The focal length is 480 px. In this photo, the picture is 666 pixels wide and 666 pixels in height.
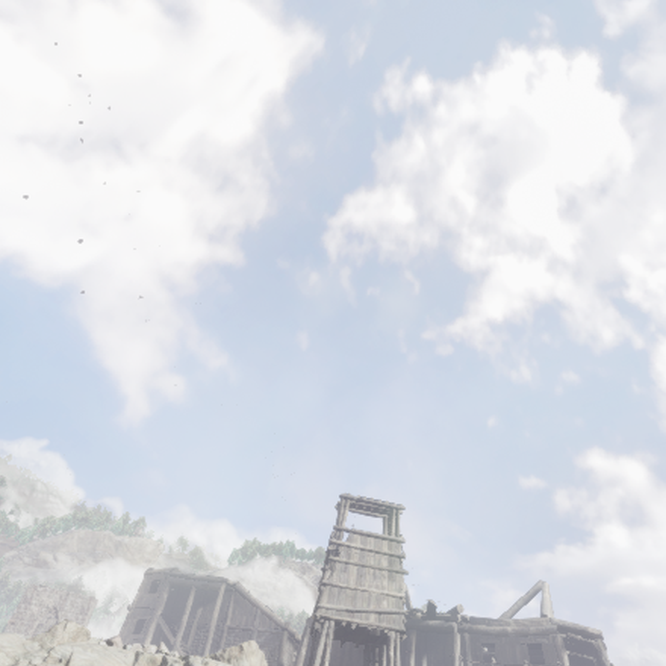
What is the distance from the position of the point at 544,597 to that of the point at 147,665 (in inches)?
902

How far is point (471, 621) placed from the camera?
2586cm

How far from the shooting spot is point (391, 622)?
64.6 ft

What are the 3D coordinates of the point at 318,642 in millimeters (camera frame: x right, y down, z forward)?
(-500, 12767, 18952)

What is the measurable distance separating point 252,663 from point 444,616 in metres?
12.4

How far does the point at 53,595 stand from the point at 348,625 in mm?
38716

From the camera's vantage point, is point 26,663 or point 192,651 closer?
point 26,663

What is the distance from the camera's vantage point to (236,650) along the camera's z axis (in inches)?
682

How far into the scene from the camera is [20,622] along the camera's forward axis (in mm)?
43383

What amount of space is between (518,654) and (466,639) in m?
2.68

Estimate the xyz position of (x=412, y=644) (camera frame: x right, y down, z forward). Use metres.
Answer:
(4.20, 16.55, 24.19)

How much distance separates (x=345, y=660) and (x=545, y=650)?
433 inches

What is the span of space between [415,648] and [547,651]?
21.9 feet

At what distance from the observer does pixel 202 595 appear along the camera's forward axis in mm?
38755

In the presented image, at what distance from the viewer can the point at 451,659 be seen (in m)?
23.0

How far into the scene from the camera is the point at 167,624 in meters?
36.4

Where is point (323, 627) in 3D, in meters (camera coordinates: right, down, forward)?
(-0.32, 12.41, 19.35)

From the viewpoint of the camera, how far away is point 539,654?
28566 millimetres

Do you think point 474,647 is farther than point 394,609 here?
Yes

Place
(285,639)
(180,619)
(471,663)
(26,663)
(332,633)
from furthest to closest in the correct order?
(180,619) → (285,639) → (471,663) → (332,633) → (26,663)

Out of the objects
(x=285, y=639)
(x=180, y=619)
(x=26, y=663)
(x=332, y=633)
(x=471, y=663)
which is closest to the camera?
(x=26, y=663)

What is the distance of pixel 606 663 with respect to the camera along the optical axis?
873 inches

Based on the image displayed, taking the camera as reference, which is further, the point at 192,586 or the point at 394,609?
the point at 192,586
